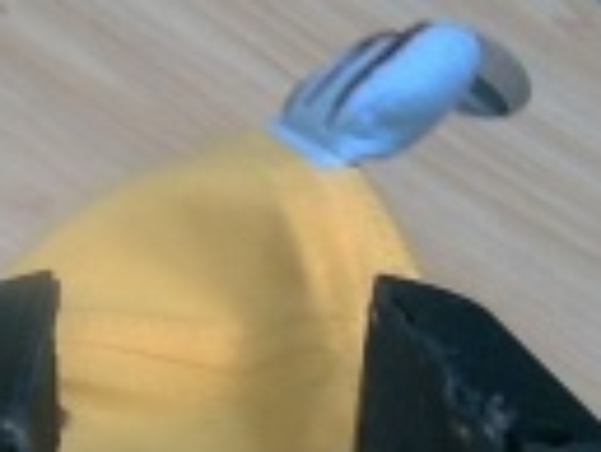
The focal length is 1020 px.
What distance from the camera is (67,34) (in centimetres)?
36.5

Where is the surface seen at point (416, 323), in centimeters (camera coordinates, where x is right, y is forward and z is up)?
(1.0, 9.4, -0.9)

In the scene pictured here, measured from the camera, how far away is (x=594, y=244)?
1.201 ft

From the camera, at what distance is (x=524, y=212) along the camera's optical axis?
367 millimetres

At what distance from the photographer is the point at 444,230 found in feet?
1.155

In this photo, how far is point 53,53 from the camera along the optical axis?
1.169ft

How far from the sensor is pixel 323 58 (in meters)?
0.392

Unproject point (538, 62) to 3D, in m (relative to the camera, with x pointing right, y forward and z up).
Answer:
(0.089, 0.423, 0.062)

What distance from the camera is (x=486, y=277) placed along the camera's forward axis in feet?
1.124

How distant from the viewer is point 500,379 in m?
0.085

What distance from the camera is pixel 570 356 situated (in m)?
0.331
